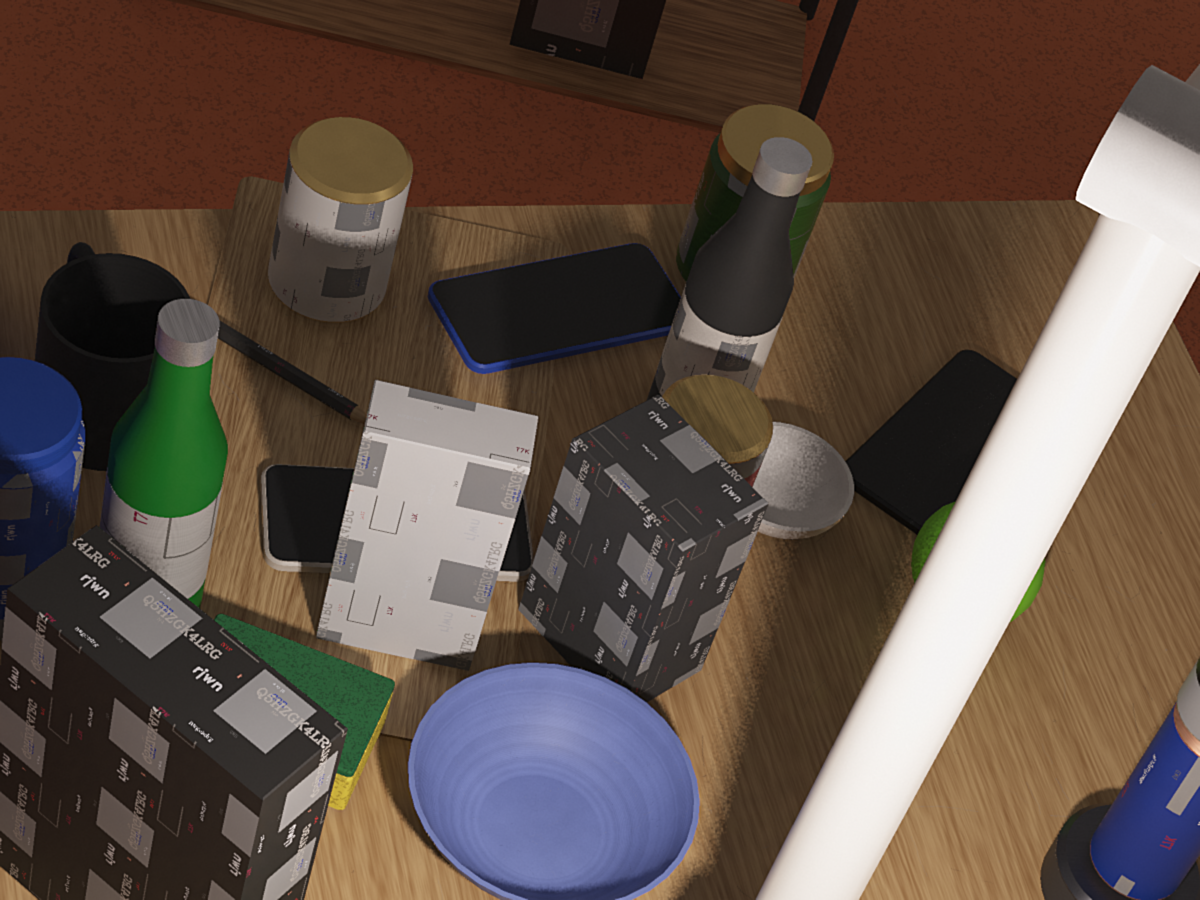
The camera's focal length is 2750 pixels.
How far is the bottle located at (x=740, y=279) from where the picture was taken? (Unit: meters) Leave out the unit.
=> 1.57
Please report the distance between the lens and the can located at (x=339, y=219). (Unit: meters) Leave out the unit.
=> 1.62
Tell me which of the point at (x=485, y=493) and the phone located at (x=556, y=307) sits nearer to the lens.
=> point at (x=485, y=493)
